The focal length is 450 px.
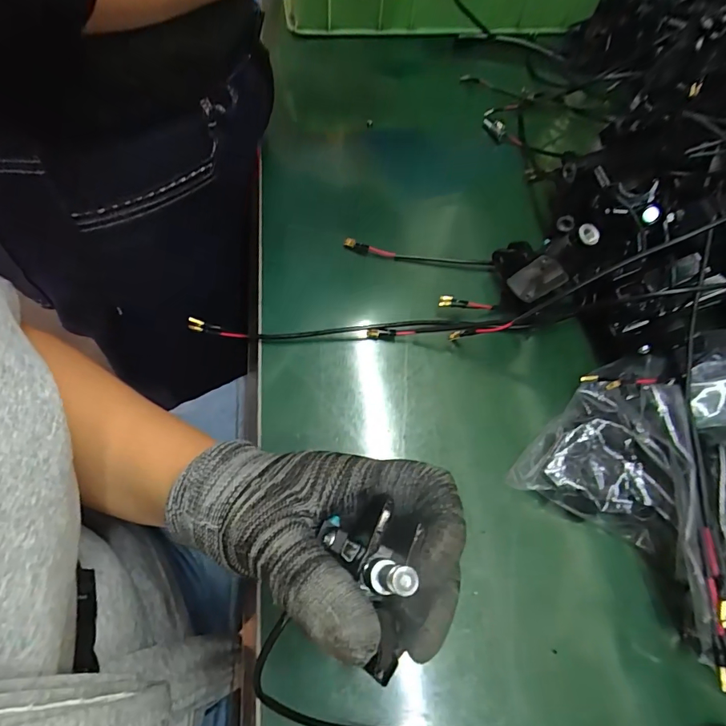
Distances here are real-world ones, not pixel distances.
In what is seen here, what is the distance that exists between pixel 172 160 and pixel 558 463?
0.335 meters

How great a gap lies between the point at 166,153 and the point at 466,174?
1.179 feet

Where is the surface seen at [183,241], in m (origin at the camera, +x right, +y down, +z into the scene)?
(-0.146, -0.099, 0.367)

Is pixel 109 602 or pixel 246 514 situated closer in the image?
pixel 246 514

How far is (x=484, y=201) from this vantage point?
55.4cm

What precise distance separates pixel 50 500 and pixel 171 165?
253mm

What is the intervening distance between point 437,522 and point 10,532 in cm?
15.6

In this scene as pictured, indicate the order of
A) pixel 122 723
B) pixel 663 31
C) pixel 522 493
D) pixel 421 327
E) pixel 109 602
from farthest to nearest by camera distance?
pixel 663 31 → pixel 421 327 → pixel 522 493 → pixel 109 602 → pixel 122 723

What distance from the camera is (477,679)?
23.9 centimetres

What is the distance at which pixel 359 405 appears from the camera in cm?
31.6

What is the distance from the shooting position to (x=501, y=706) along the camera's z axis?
0.233 metres

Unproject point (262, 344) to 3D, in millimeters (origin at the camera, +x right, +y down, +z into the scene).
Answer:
(-75, -13, 337)

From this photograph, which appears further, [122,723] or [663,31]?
[663,31]

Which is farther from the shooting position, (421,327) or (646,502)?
(421,327)

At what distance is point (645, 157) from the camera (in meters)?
0.357

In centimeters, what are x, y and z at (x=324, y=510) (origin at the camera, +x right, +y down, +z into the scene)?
(-1.7, 6.6, 20.2)

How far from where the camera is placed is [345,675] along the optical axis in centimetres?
23.7

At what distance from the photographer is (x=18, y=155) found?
281 mm

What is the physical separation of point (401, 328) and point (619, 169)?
0.729 feet

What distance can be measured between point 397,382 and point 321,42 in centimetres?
53.7

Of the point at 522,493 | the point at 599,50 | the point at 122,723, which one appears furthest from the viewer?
the point at 599,50

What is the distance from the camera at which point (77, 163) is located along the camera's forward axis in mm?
287

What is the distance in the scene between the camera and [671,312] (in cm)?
31.2
